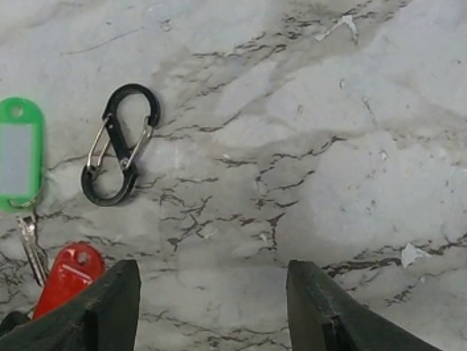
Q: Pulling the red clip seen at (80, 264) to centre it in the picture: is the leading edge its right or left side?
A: right
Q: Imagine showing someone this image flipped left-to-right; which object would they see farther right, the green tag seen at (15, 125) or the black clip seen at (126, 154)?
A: the green tag
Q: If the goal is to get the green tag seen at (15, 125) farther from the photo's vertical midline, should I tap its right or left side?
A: right
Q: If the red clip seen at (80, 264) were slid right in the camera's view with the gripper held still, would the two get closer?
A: yes
